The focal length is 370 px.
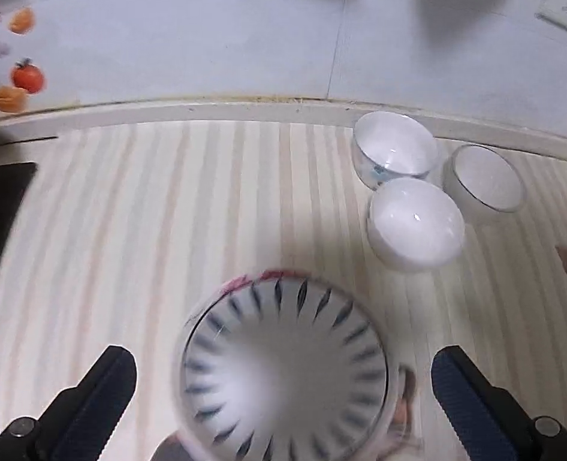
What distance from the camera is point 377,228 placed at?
40.3cm

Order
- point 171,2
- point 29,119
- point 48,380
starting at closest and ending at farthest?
point 48,380 < point 171,2 < point 29,119

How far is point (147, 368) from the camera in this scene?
13.01 inches

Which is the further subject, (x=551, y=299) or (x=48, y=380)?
(x=551, y=299)

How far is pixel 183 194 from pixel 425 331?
0.330 meters

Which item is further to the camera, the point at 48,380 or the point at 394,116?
the point at 394,116

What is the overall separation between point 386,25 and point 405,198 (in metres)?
0.219

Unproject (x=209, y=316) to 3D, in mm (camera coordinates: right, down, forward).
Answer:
(-67, 77, 321)

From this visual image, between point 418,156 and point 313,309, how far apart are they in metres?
0.244

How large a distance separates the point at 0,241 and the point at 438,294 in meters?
0.566

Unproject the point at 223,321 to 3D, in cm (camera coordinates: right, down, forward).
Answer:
(-5.5, 8.3, 33.0)

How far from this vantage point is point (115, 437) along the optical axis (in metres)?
0.288

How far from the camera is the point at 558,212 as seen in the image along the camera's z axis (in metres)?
0.485

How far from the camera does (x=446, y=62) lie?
43.4cm

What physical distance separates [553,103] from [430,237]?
0.369 meters

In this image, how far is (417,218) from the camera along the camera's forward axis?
16.11 inches

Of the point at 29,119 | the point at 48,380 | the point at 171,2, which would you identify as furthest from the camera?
the point at 29,119

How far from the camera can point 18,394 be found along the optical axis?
0.294m

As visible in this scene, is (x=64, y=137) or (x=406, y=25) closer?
(x=406, y=25)

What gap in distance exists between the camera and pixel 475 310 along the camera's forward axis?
38.8 cm

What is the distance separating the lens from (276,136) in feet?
1.681

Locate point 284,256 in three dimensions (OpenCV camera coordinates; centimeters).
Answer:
(0.1, 2.9, 41.2)

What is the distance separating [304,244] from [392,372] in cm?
17.8
